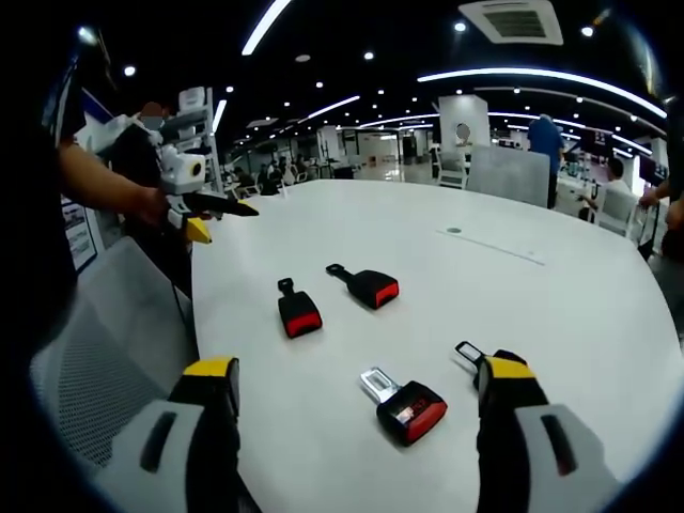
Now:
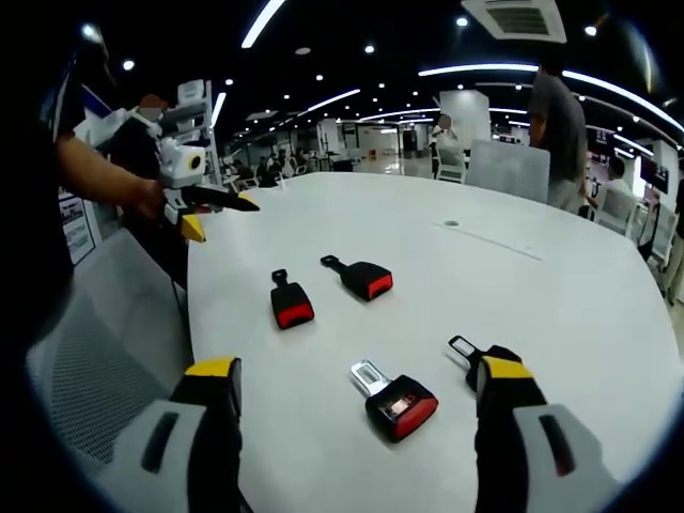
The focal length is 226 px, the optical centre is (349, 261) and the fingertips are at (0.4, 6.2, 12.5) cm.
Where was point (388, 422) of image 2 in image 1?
[400, 427]
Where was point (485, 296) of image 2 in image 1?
[489, 301]
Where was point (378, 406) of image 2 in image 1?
[390, 412]
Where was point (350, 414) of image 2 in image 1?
[360, 419]
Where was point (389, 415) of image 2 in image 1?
[401, 420]
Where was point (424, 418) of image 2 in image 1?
[434, 422]
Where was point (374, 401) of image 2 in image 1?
[385, 407]
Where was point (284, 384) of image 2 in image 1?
[294, 391]
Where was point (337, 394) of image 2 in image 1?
[346, 401]
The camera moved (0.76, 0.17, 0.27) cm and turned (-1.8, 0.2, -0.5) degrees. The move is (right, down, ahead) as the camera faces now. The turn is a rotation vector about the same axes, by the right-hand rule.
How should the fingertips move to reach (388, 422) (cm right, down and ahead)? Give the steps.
In image 1: (400, 427)
Lens distortion: too large to triangulate
Estimated depth ≈ 13.9 cm
Right of the camera ≈ 3.0 cm
Down from the camera ≈ 12.3 cm
From the fingertips = (right, down, depth) - fingertips = (3.0, 12.3, 13.9) - (0.4, 6.2, 12.5) = (2.6, 6.1, 1.4) cm
Between the fingers? no
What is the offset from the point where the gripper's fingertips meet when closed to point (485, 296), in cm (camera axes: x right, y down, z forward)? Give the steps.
In image 1: (489, 301)
Lens distortion: too large to triangulate
Estimated depth ≈ 28.8 cm
Right of the camera ≈ 20.1 cm
Down from the camera ≈ 5.2 cm
From the fingertips = (right, down, depth) - fingertips = (20.1, 5.2, 28.8) - (0.4, 6.2, 12.5) = (19.7, -1.0, 16.3) cm
Between the fingers? no
